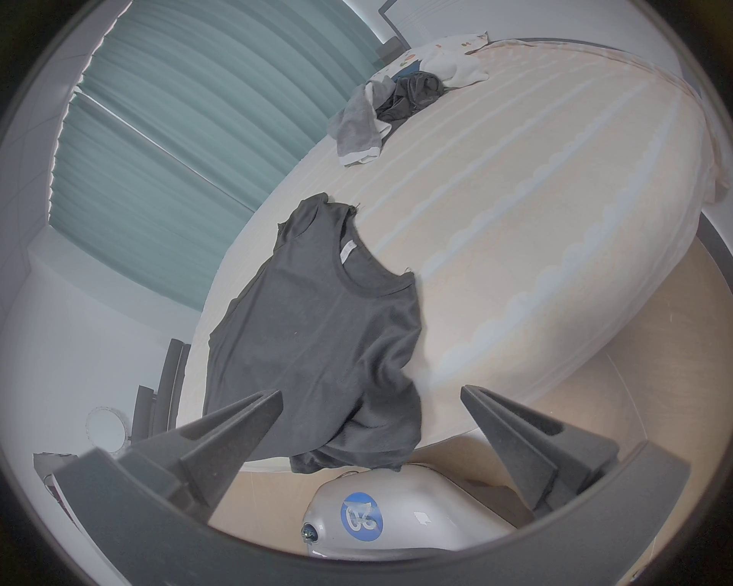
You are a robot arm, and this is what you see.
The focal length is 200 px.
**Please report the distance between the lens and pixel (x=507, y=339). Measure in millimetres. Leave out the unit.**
114

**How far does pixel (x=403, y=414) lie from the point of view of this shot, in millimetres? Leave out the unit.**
132

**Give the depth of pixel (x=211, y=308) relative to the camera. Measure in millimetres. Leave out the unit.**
825

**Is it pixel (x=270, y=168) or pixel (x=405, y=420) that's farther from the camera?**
pixel (x=270, y=168)

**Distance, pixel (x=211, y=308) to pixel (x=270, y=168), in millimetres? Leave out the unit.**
1160

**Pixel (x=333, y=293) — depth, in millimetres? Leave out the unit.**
238

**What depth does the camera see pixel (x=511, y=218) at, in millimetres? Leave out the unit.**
140

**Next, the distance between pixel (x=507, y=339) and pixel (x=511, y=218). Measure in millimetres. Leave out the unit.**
103

